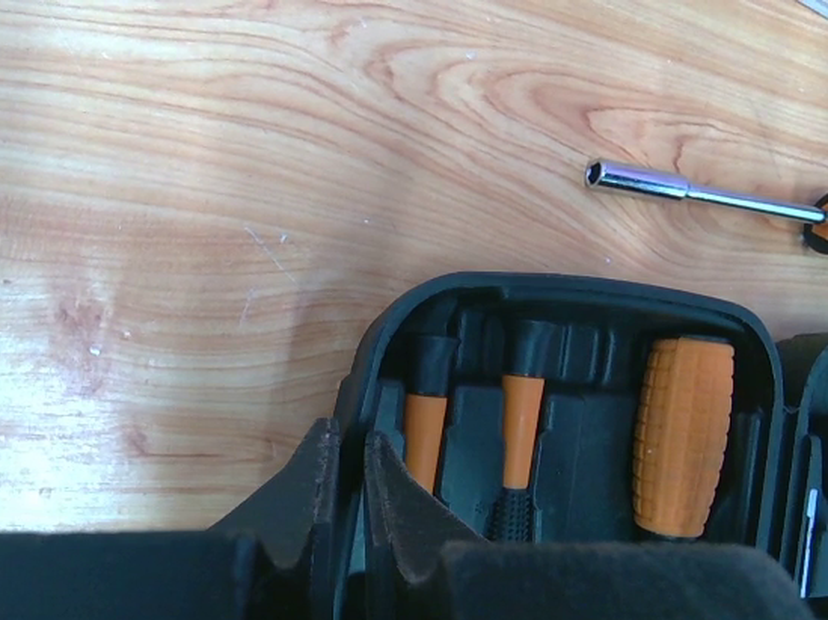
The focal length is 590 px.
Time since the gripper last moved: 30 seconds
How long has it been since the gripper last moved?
30 seconds
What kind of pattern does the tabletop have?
Wood grain
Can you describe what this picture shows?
A dark gripper is at the edge of an open black tool case holding orange and black tools, on a wood-grain table with a shiny metal driver lying nearby.
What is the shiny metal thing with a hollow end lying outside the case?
A nut driver or socket driver
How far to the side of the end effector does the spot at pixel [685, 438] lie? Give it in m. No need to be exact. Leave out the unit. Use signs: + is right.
0.10
